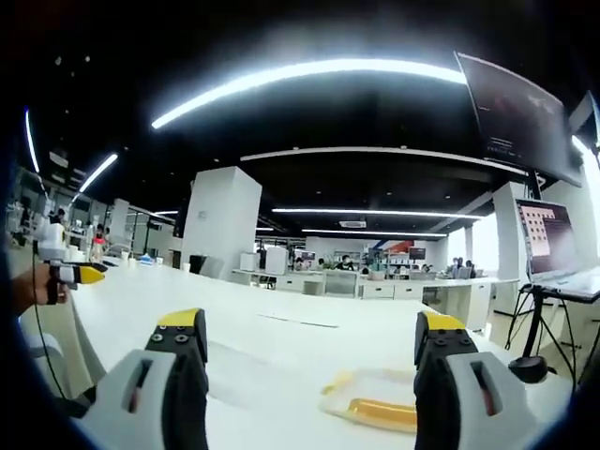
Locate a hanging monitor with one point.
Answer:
[520,112]

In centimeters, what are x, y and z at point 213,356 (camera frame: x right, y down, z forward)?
(-18.5, 24.2, 28.7)

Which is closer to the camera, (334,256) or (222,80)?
(222,80)

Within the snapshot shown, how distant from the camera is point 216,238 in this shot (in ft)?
10.11

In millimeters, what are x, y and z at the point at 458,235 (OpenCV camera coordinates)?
(4619, 185, 4931)

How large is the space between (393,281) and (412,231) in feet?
10.74

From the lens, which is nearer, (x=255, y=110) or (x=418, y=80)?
(x=418, y=80)

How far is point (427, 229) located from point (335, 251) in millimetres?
2892

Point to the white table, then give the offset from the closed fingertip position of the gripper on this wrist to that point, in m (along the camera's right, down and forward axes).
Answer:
(281, 347), offset (-0.078, 0.215, 0.268)

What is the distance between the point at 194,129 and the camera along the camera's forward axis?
2.43 m

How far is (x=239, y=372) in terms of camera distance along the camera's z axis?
0.25m

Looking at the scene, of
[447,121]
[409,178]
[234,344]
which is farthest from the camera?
[409,178]

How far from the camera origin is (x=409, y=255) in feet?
15.96

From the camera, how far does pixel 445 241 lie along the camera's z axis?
16.402 ft

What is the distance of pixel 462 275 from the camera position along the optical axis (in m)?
3.73

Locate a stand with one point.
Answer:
(532,323)

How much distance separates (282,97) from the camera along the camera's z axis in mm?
1994

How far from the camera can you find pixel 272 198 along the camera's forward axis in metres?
4.91

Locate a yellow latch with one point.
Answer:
(382, 411)

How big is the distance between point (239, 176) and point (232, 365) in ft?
11.83

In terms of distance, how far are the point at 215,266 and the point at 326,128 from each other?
7.456 ft
